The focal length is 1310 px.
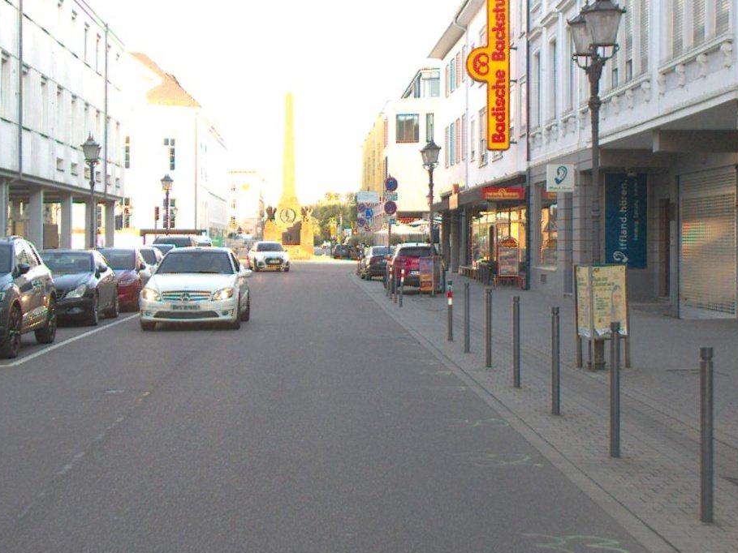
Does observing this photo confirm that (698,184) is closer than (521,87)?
Yes

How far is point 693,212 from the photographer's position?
106ft

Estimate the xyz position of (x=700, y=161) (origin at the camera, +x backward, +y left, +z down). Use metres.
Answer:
(-30.36, -7.67, -2.54)

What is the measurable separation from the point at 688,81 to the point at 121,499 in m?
19.4

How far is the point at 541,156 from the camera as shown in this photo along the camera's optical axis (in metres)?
40.9

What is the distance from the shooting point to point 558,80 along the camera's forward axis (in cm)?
3797

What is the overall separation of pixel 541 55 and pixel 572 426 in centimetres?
3058

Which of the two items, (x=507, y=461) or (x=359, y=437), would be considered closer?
(x=507, y=461)

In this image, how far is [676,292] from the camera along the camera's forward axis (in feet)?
107

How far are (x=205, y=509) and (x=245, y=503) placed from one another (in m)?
0.27

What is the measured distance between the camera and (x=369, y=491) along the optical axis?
8.15m

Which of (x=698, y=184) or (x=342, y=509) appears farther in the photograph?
(x=698, y=184)

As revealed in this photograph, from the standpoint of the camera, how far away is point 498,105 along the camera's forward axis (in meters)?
45.5

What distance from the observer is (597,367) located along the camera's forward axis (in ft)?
53.6

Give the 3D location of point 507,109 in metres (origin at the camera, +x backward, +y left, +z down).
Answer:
(-45.50, -4.84, -5.55)

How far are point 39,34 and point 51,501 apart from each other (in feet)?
141

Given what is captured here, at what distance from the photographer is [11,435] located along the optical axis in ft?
33.5

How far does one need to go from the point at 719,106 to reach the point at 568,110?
13.6 meters

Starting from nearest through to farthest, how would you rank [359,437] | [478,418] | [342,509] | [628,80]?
[342,509] → [359,437] → [478,418] → [628,80]

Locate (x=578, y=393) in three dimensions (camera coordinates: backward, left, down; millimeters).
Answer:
(-13861, -2205, 1175)

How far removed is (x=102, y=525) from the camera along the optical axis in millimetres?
6994

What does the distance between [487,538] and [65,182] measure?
48.8m

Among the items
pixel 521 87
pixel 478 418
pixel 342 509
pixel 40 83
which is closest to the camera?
pixel 342 509
